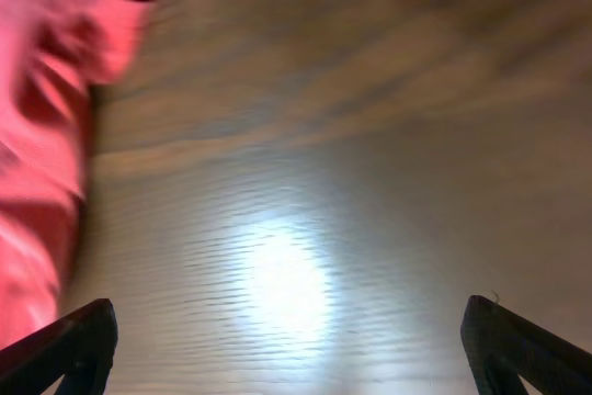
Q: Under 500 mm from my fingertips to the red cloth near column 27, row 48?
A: yes
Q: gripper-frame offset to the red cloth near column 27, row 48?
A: 148 mm left / 64 mm up / 145 mm forward
